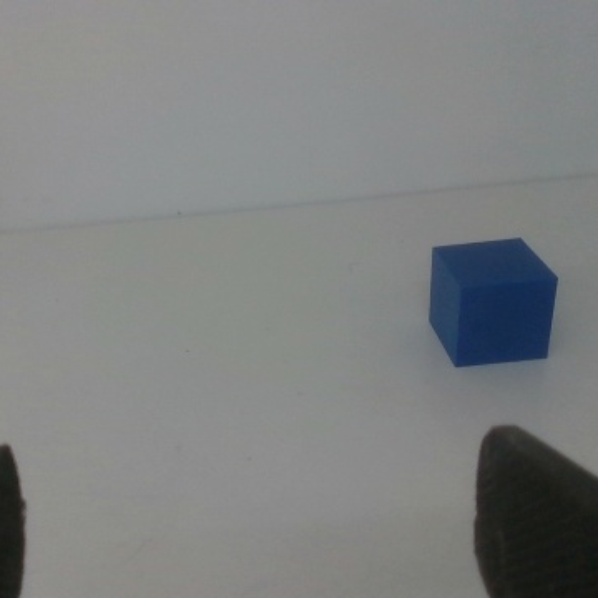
> Would swinging the camera right bring the blue cube located at column 490, row 276 closer to the middle of the image?
A. yes
B. no
A
> With the picture turned half a revolution, where would the blue cube located at column 490, row 276 lie relative to the gripper, right or left?
A. left
B. right
A
